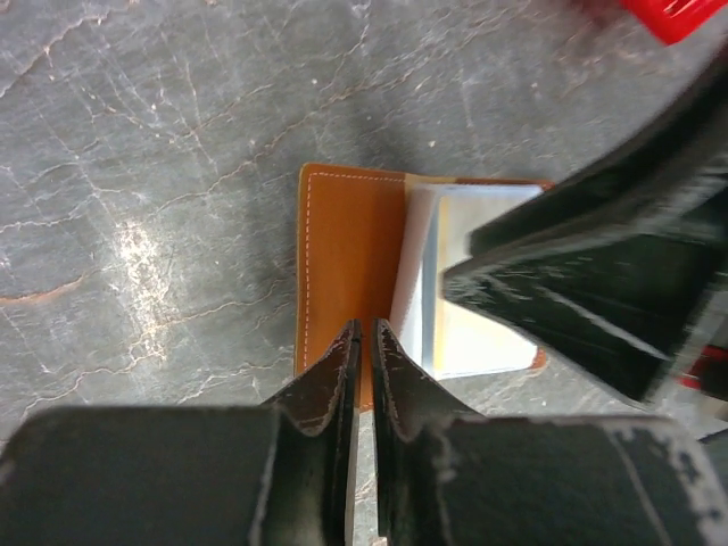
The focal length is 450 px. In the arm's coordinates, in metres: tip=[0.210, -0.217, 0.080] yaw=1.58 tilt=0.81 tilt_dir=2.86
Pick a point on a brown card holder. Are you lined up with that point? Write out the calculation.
Brown card holder: at (353, 209)
Going straight down, the gripper lands at: (328, 304)
Error right in the picture ≈ 0.012 m
Error up in the picture ≈ 0.044 m
Picture right, in the arm's axes = (cos(yaw), sin(yaw)) = (cos(1.58), sin(1.58)) = (-0.009, 1.000)
Picture up, in the arm's axes = (-sin(yaw), cos(yaw)) = (-1.000, -0.009)
Move = error right × picture right + error up × picture up = 0.012 × (-0.009, 1.000) + 0.044 × (-1.000, -0.009) = (-0.044, 0.012) m
Target = tip + move = (0.210, -0.217) + (-0.044, 0.012) = (0.166, -0.205) m
Distance to move = √((-0.044)² + 0.012²) = 0.046 m
Lined up (within 0.02 m)? 0.046 ≥ 0.02, so no
